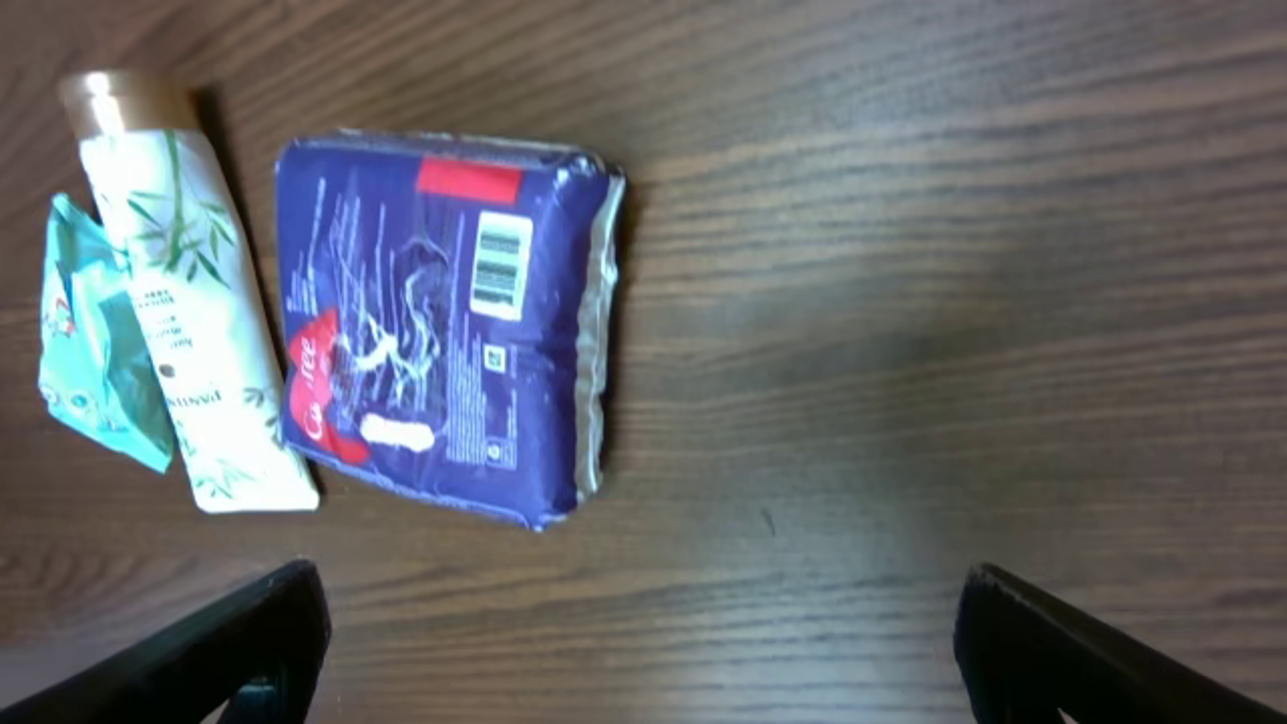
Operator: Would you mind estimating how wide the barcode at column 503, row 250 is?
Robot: About 2 cm across.
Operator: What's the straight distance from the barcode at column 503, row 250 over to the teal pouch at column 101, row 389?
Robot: Around 26 cm, point to point.
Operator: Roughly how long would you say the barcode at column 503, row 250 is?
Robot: Approximately 3 cm.
